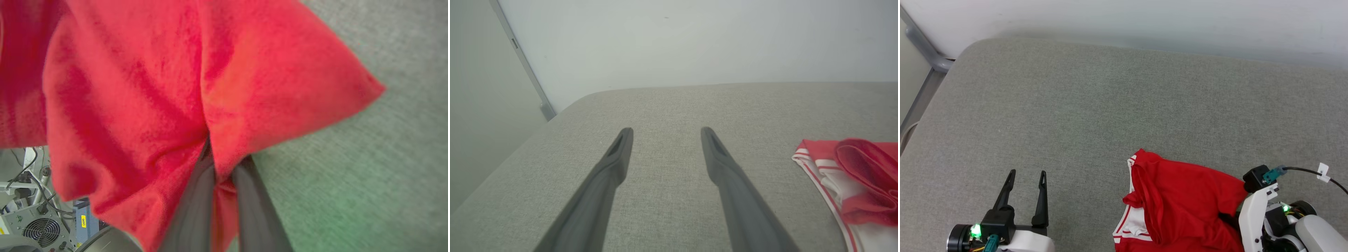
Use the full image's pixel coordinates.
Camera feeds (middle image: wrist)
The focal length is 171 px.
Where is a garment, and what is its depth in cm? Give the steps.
Location: (852, 182)
Edge pixels: (844, 139), (844, 239)
Span in pixels = 239 - 139 = 100 px
Physical span ≈ 9.6 cm
Distance from the camera = focal length * physical span / span in pixels = 171 * 9.6 / 100 = 16.4 cm
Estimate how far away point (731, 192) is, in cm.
6.6
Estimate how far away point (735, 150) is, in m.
0.243
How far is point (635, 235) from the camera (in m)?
0.173
